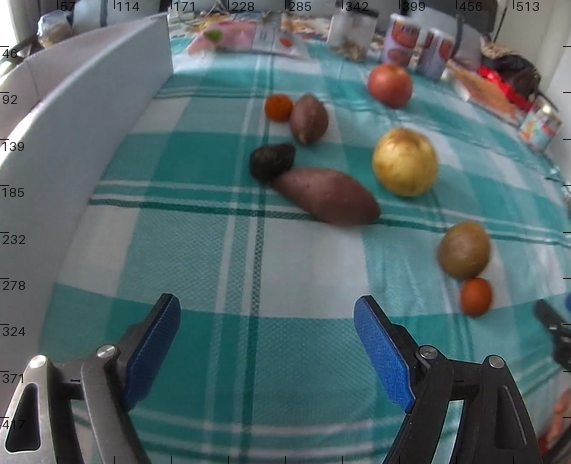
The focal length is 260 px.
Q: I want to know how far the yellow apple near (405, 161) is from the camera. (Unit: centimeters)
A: 19.6cm
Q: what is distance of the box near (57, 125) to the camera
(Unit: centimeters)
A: 12.5cm
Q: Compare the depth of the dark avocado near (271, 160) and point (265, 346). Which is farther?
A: The dark avocado near (271, 160)
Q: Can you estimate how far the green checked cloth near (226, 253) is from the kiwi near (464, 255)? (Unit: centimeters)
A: 18.1cm
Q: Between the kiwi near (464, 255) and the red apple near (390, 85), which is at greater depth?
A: The red apple
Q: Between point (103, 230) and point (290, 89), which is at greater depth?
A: Point (290, 89)
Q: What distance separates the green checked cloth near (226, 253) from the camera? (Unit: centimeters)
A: 18.2cm
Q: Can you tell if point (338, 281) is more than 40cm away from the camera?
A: No
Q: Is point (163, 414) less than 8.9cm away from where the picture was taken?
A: No
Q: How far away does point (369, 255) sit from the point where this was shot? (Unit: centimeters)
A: 19.3cm
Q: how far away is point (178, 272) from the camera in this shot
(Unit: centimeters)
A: 16.9cm
